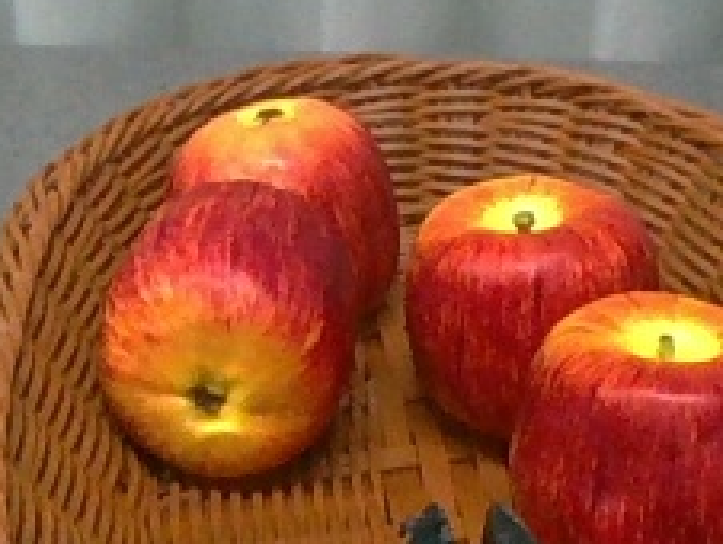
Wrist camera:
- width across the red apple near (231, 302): 6.2 centimetres
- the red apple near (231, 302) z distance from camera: 30.4 centimetres
